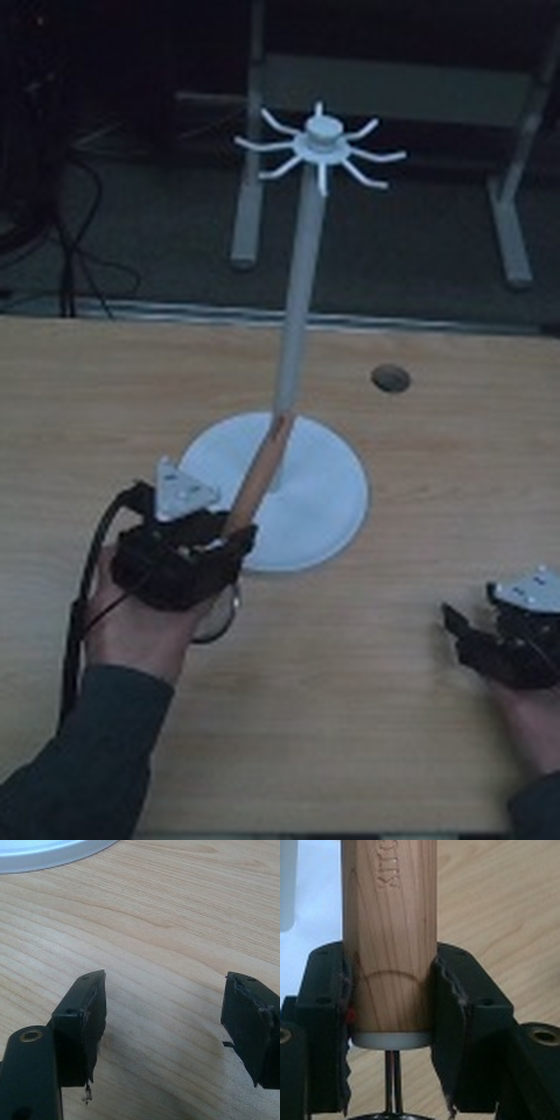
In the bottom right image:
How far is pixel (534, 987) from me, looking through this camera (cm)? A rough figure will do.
about 30 cm
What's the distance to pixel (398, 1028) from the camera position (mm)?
about 92 mm
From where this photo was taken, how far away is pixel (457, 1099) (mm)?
about 84 mm
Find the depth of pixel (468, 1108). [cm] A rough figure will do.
about 8 cm
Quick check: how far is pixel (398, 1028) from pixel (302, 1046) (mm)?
about 30 mm
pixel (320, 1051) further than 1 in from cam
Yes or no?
yes
